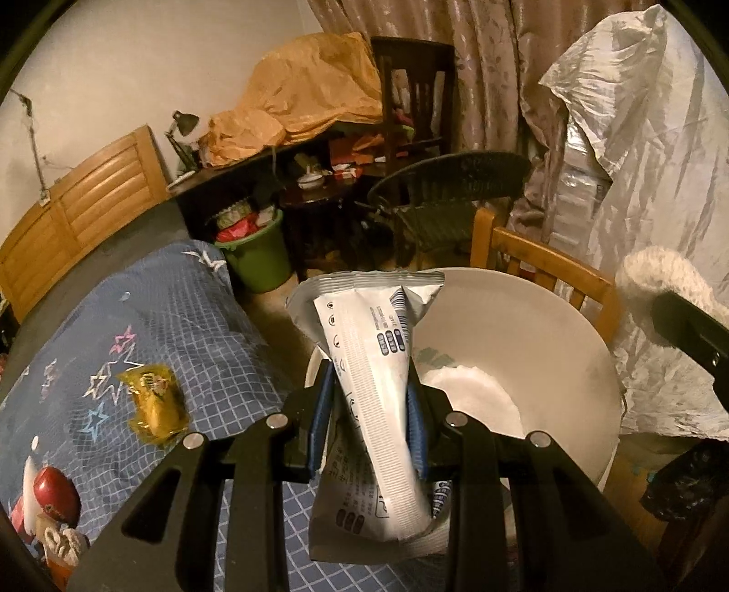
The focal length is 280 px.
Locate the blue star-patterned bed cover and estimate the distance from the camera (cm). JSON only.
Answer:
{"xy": [173, 319], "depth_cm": 34.7}

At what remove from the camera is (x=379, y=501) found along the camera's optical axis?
0.272 ft

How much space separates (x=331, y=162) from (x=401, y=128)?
1.189 feet

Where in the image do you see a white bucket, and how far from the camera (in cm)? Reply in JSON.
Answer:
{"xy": [538, 328], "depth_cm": 24.6}

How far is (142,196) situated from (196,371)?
162.7cm

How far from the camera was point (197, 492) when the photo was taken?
49mm

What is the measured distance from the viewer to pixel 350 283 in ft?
0.440

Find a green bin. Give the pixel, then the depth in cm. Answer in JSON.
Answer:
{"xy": [260, 260], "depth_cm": 116.5}

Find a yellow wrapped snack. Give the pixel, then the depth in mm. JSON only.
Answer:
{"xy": [155, 405], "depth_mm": 188}

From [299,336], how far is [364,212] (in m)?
0.664

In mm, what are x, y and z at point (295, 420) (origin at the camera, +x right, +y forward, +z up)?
(-23, 81, -38)

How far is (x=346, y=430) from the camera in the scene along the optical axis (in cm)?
10.1

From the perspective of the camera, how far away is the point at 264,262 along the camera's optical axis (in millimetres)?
1183

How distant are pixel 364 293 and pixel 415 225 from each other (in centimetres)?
83.5

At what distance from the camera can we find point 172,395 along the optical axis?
0.220 meters

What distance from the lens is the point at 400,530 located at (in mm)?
75

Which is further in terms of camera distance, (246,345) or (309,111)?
(309,111)

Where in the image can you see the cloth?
(665,283)

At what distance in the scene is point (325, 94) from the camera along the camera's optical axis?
3.357 ft

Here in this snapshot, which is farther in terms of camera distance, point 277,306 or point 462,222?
point 277,306

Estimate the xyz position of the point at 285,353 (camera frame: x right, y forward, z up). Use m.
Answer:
(-0.307, 1.009, -0.196)
